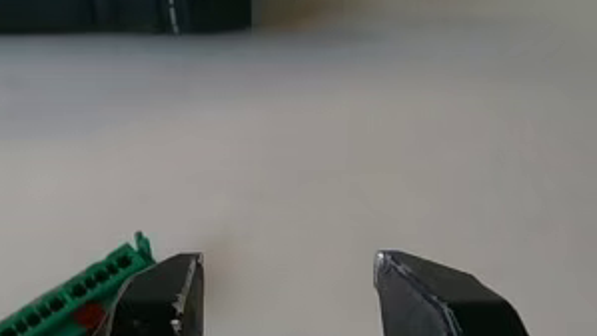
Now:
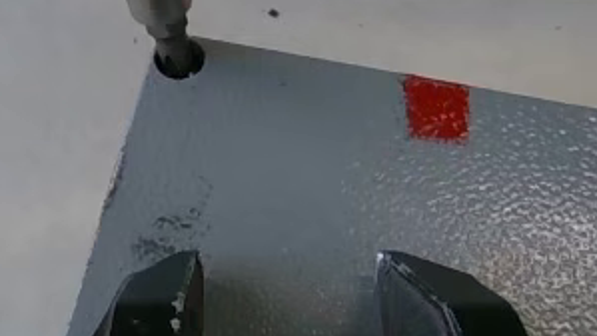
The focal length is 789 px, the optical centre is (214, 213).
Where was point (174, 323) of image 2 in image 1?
on the gripper
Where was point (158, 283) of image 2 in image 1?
on the gripper
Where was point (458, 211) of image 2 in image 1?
out of view
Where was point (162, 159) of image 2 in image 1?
out of view
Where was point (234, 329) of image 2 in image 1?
out of view
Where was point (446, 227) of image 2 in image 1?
out of view
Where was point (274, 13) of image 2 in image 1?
out of view
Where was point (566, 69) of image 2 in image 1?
out of view
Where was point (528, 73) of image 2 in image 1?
out of view
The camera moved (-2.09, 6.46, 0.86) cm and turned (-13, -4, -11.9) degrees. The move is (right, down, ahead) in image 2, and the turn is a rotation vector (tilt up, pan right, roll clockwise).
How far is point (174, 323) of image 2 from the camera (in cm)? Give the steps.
Same point in image 1: it moves with the camera, so can't triangulate
Depth by eye: about 7.4 cm
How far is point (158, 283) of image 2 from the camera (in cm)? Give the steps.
Same point in image 1: it moves with the camera, so can't triangulate
Depth by eye: about 8.5 cm
